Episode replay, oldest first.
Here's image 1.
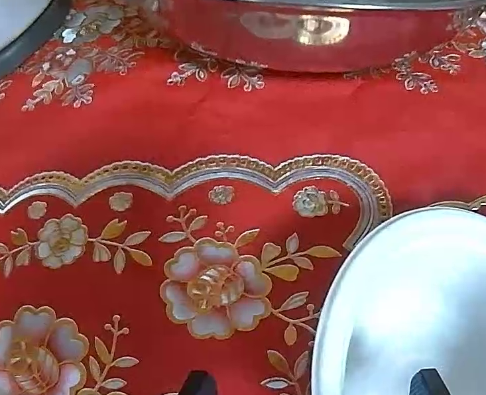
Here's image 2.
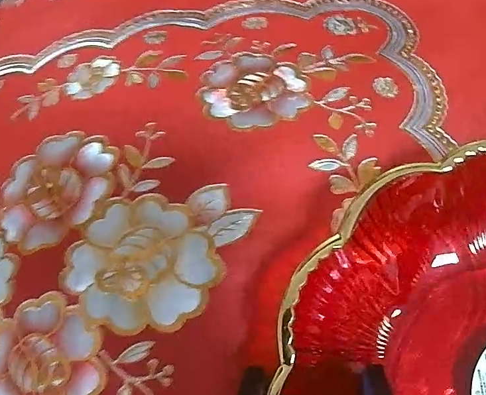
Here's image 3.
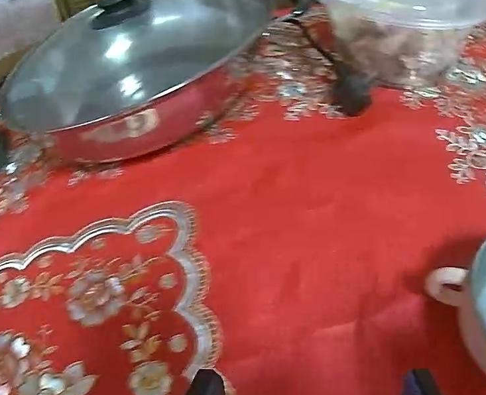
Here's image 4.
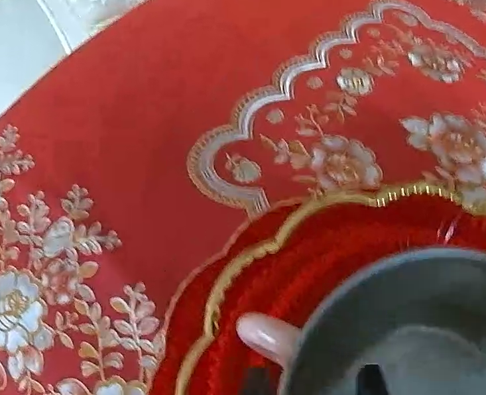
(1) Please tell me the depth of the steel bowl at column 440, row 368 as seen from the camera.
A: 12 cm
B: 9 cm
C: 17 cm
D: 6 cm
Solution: A: 12 cm
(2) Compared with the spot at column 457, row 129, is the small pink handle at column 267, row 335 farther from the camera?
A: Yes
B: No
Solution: B: No
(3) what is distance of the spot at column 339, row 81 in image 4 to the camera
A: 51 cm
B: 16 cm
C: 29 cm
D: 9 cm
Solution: C: 29 cm
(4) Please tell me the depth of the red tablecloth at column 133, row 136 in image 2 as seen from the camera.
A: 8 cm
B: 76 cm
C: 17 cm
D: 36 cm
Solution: C: 17 cm
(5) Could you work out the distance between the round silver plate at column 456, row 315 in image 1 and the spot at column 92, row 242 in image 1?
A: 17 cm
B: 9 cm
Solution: A: 17 cm
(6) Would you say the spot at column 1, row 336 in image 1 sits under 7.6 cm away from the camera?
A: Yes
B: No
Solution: B: No
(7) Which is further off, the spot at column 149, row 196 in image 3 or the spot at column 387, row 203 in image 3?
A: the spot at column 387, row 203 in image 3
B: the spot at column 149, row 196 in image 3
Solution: B: the spot at column 149, row 196 in image 3
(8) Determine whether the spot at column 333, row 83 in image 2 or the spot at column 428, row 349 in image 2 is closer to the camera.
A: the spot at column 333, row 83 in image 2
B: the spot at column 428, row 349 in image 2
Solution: B: the spot at column 428, row 349 in image 2
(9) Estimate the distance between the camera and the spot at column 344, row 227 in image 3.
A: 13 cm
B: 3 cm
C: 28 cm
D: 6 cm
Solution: C: 28 cm
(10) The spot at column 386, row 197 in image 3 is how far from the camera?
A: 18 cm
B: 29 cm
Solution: B: 29 cm
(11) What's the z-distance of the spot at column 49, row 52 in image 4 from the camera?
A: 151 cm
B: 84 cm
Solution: A: 151 cm
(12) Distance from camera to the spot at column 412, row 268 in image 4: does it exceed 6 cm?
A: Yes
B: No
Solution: A: Yes
